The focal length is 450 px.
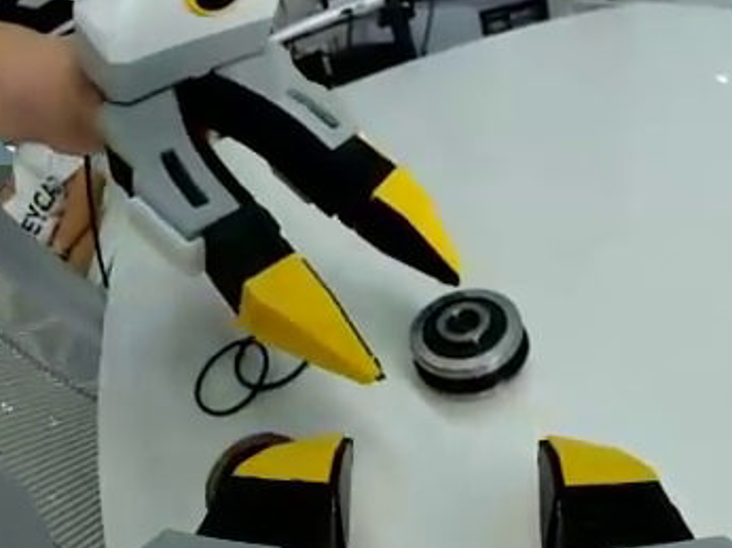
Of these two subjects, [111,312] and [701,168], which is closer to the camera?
[701,168]

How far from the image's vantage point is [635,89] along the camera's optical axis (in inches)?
13.57

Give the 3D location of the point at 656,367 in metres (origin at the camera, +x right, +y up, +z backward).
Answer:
(0.103, -0.037, -0.136)

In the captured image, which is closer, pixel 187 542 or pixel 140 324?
pixel 187 542

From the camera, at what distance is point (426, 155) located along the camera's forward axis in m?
0.339

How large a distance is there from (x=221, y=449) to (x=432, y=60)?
25.06 inches

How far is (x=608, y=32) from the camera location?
0.561 meters

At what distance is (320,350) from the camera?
0.134 metres

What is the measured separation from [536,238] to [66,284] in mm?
337

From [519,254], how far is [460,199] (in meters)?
0.071

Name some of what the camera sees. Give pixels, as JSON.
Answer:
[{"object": "rings", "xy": [244, 371]}]

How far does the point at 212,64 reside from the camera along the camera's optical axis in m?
0.149

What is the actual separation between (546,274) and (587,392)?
6.9 cm

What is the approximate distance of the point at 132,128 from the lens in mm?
134

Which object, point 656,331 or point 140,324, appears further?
point 140,324

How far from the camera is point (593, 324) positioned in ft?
0.535

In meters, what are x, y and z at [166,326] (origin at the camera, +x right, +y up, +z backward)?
(-0.122, -0.034, -0.254)

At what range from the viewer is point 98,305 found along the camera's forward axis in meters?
0.318
